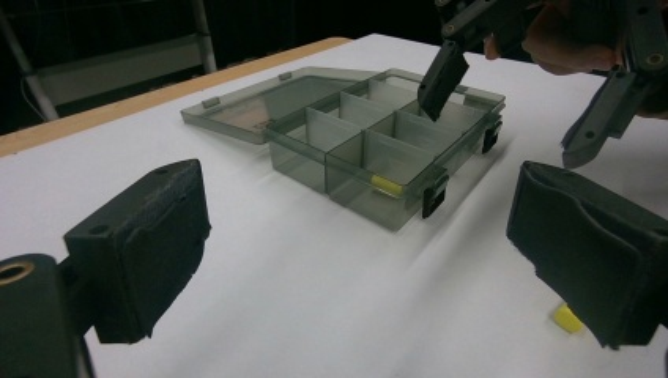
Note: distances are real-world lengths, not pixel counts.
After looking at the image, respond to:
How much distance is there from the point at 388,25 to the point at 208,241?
0.953m

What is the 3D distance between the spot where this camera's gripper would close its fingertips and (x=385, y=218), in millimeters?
125

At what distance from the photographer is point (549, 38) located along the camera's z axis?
203 millimetres

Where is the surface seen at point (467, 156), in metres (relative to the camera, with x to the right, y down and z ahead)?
(0.120, -0.028, 0.303)

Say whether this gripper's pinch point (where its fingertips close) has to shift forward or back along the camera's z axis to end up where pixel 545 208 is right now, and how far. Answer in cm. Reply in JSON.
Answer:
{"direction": "back", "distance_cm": 3.4}

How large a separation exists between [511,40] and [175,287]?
0.678 feet

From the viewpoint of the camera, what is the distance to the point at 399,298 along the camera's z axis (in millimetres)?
193

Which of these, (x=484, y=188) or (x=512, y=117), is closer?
(x=484, y=188)

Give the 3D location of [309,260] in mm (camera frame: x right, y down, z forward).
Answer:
(-14, 45, 214)

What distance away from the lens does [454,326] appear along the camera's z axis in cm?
17.9

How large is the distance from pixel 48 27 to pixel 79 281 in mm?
1917

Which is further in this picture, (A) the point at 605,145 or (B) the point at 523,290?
(A) the point at 605,145

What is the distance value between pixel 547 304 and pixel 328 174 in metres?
0.156

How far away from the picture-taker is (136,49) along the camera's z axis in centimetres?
148.9

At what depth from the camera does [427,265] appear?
0.696ft

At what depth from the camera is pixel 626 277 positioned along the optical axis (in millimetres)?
62

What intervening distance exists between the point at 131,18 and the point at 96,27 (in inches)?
6.47

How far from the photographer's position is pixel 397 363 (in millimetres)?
163

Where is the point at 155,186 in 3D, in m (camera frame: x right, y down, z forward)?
(-0.040, 0.000, 0.077)

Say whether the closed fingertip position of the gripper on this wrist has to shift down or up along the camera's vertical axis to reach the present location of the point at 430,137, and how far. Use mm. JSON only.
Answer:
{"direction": "up", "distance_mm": 49}

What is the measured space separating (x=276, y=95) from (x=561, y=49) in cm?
29.9

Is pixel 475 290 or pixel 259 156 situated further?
pixel 259 156

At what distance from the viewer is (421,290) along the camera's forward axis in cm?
19.7

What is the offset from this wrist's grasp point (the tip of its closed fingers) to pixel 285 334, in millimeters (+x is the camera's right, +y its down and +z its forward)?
(-34, 68, 61)

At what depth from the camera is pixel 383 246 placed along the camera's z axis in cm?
22.5

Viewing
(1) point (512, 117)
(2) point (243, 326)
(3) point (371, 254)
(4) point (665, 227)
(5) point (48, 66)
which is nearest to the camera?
(4) point (665, 227)

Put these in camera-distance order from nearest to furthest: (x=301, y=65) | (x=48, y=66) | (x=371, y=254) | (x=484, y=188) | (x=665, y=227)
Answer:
(x=665, y=227)
(x=371, y=254)
(x=484, y=188)
(x=301, y=65)
(x=48, y=66)
